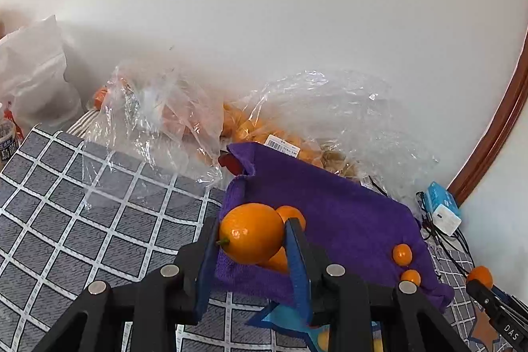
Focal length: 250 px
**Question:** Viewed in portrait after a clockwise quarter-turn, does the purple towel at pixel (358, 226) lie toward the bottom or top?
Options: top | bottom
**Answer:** bottom

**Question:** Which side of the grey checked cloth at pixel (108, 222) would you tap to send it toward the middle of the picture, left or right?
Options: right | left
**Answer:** left

